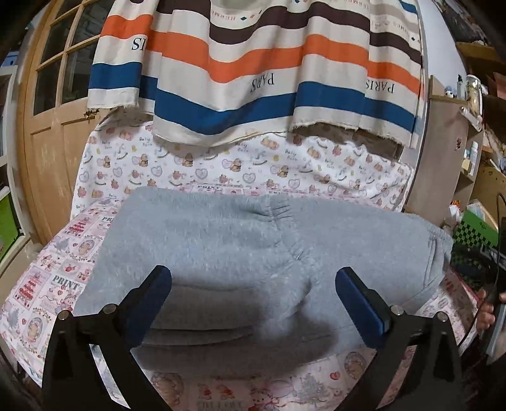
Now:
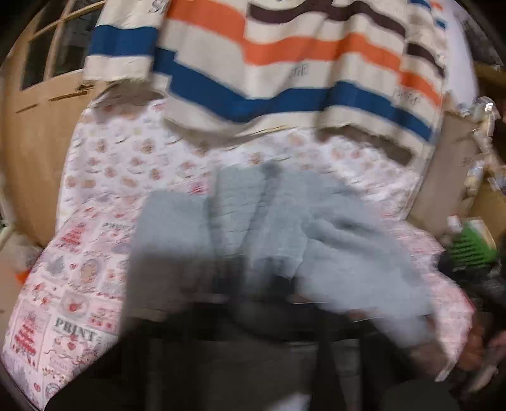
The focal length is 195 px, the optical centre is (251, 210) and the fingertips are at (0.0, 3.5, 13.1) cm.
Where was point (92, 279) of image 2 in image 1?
[87, 252]
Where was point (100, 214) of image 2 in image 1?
[101, 212]
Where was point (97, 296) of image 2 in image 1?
[88, 262]
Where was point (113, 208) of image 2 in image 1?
[112, 207]
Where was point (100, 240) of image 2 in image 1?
[98, 228]
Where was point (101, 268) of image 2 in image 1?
[95, 245]
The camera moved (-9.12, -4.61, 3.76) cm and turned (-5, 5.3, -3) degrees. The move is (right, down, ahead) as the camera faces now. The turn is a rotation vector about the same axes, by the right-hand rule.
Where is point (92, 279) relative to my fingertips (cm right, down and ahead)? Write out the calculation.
Same point in image 1: (87, 252)
Lens distortion: too large to triangulate
Depth ≈ 15.4 cm
Right of the camera ≈ -18.0 cm
Down from the camera ≈ 7.7 cm
Offset = (right, down, depth) - fingertips = (-18.0, 7.7, 15.4) - (0.0, 3.5, 13.1) = (-18.0, 4.2, 2.3) cm
Would the fingertips close on that exact spot? no
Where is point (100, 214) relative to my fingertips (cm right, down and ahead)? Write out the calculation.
Same point in image 1: (101, 212)
Lens distortion: too large to triangulate
Depth ≈ 24.1 cm
Right of the camera ≈ -24.2 cm
Down from the camera ≈ 0.6 cm
Offset = (right, down, depth) - fingertips = (-24.2, 0.6, 24.1) - (0.0, 3.5, 13.1) = (-24.2, -2.9, 11.0) cm
Would the fingertips close on that exact spot? no
